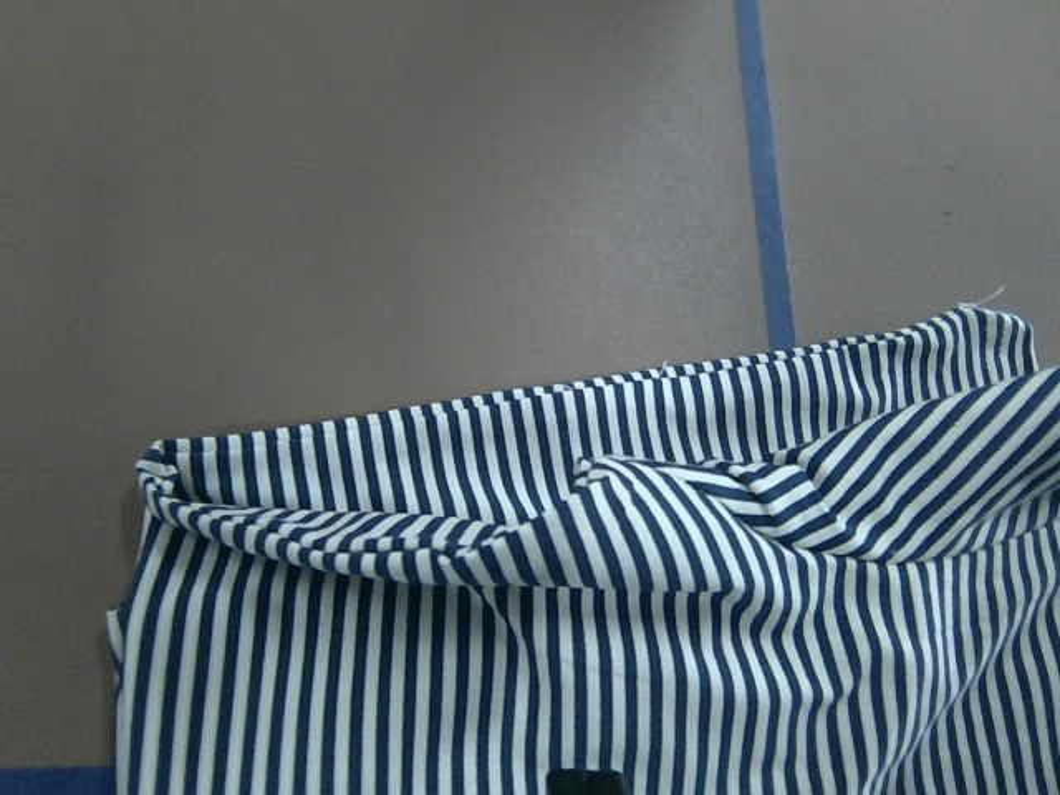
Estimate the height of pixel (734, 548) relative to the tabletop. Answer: Approximately 1.8 cm.
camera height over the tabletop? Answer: Approximately 22.3 cm.
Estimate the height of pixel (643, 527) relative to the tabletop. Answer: Approximately 2.3 cm.
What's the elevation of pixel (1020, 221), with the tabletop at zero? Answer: Approximately 0.0 cm.
